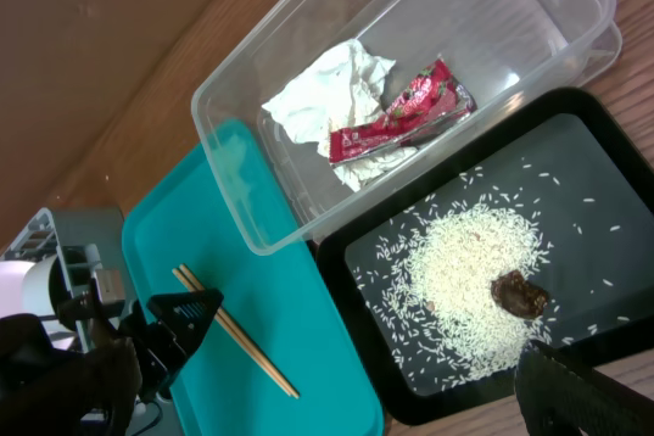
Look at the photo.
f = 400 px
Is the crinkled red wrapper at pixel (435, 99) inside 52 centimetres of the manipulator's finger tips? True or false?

True

